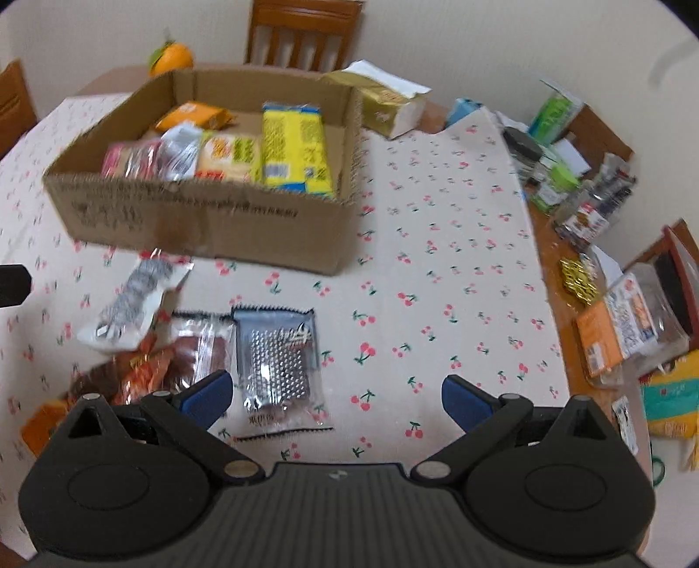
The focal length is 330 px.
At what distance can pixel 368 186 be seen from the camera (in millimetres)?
341

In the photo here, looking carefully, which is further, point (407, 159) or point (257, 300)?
point (407, 159)

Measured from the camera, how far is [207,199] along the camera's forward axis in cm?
19.2

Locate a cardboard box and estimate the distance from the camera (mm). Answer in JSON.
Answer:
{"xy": [205, 218], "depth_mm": 208}

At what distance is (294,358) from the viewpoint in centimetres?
20.4

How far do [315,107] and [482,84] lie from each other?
43.39 inches

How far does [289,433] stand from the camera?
193mm

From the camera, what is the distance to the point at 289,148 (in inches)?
11.66

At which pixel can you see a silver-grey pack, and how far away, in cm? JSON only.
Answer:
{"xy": [278, 362], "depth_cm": 19.9}

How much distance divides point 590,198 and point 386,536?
494 millimetres

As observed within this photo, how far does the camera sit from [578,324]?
29.7 cm

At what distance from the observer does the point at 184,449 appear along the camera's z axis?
2.43 inches

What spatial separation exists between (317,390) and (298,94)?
0.349 meters

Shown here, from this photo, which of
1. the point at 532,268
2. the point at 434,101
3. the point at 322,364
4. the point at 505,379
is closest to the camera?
the point at 322,364

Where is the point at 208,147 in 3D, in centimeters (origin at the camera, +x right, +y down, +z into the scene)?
(-11.4, -13.3, 24.5)

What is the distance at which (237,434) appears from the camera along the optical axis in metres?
0.185

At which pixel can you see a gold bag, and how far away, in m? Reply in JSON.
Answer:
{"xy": [385, 107], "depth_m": 0.377}

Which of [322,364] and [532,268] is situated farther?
[532,268]

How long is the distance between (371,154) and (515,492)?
1.317 feet

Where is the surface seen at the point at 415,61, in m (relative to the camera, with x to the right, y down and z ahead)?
(0.292, -0.916, 0.978)
